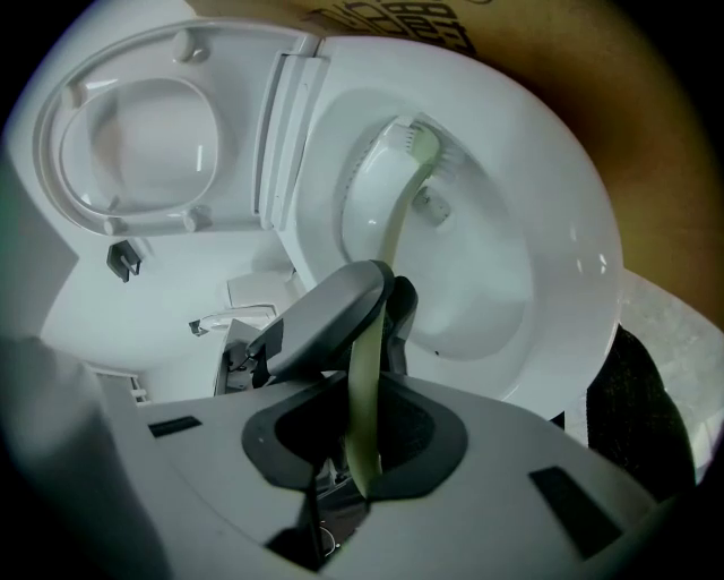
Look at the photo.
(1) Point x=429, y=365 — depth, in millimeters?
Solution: 217mm
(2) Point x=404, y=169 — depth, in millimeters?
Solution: 302mm
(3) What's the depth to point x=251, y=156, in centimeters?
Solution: 24.1cm
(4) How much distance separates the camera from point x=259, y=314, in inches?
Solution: 37.0in
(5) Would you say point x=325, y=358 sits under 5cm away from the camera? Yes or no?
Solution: No
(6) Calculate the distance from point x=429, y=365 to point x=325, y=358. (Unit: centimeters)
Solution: 18.6cm
